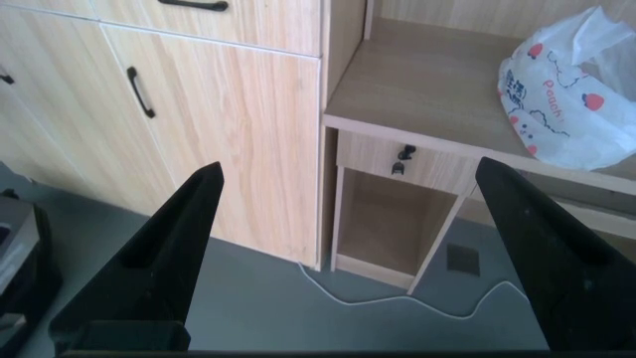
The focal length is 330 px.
nearer item, pixel (564, 295) vs pixel (141, 152):
pixel (564, 295)
viewer distance to pixel (129, 284) (millimeters):
76
distance camera to pixel (21, 289) (millimeters):
844
farther object (pixel (206, 113) | pixel (185, 172)):
pixel (185, 172)
